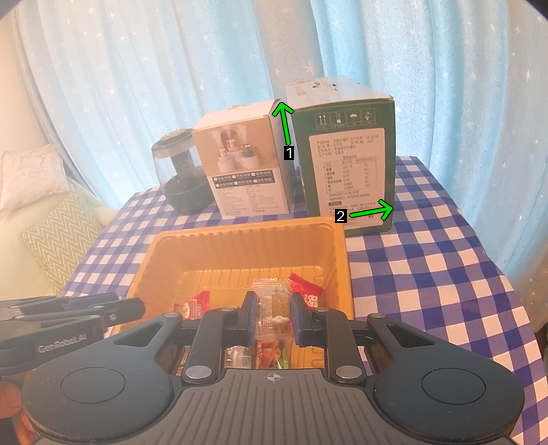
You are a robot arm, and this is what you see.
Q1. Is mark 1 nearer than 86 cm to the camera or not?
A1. Yep.

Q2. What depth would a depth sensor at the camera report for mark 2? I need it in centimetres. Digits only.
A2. 34.3

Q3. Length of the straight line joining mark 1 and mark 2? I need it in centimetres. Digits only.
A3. 25.3

